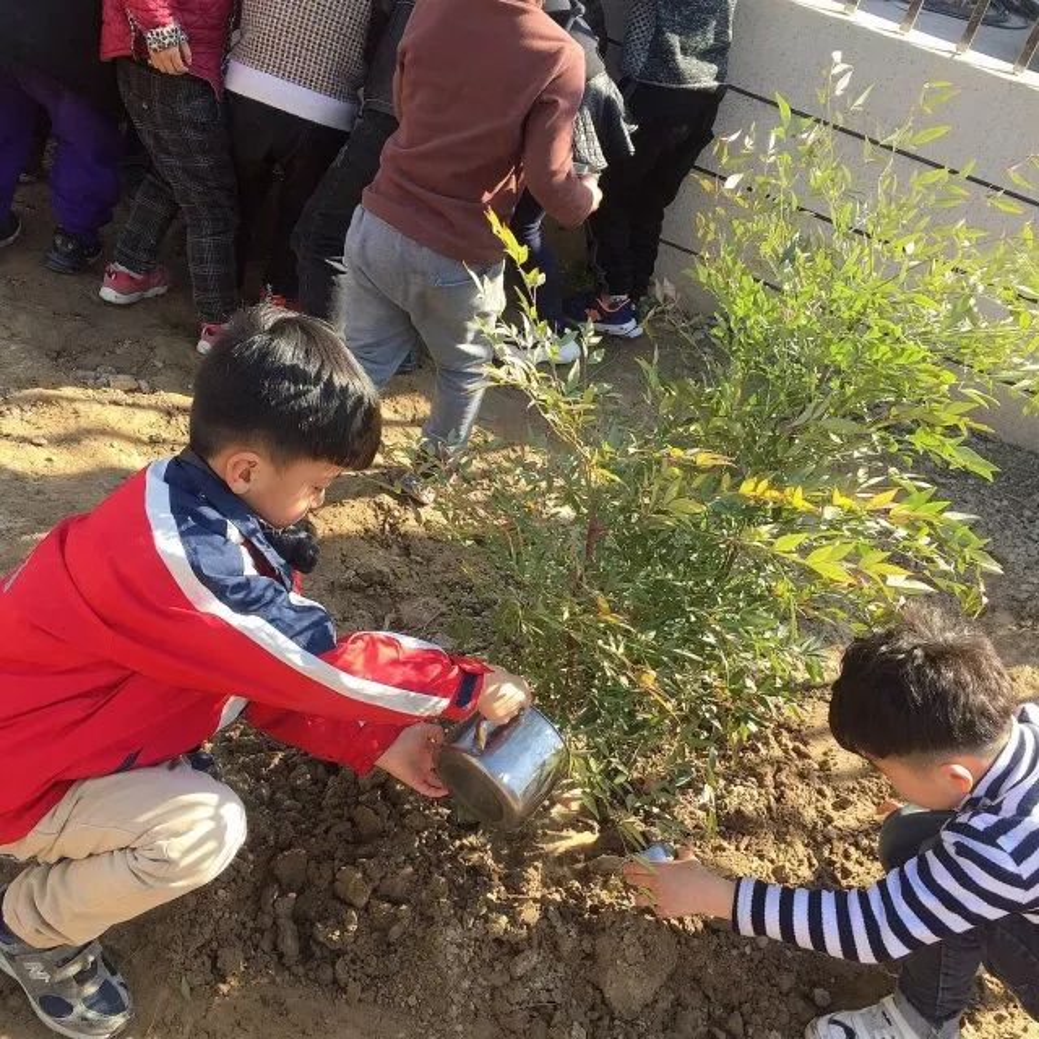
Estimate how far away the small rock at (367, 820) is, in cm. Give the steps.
Edge pixels: (367, 805), (367, 840)
Physical span: about 7.3 cm
Span in pixels = 840 - 805 = 35 px
Focal length: about 1100 px
Distance from the camera = focal length * physical span / span in pixels = 1100 * 7.3 / 35 = 229.4 cm
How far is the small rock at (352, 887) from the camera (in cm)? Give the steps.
Edge pixels: (352, 866), (353, 908)
Physical span: about 8.5 cm
Span in pixels = sqrt((353 - 352)^2 + (908 - 866)^2) = 42 px
Distance from the camera = focal length * physical span / span in pixels = 1100 * 8.5 / 42 = 222.6 cm
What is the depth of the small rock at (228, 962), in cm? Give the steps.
Edge pixels: (229, 945), (229, 978)
Physical span: about 6.3 cm
Span in pixels = 978 - 945 = 33 px
Distance from the camera = focal length * physical span / span in pixels = 1100 * 6.3 / 33 = 210.0 cm
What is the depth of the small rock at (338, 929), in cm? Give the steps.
Edge pixels: (312, 929), (357, 929)
Physical span: about 9.0 cm
Span in pixels = 357 - 312 = 45 px
Distance from the camera = focal length * physical span / span in pixels = 1100 * 9.0 / 45 = 220.0 cm
